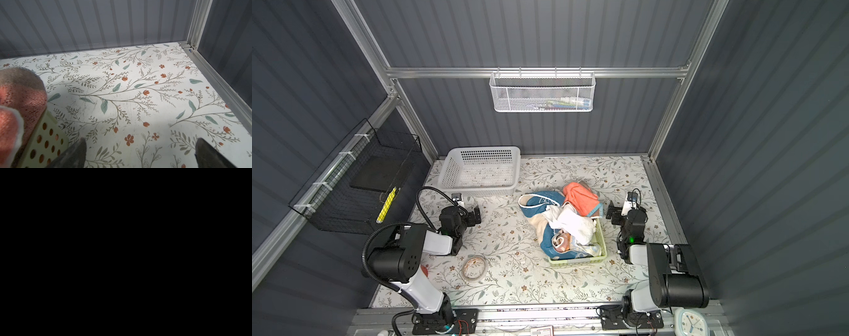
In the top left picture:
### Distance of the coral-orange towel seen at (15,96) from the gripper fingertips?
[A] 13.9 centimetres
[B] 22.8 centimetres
[A]

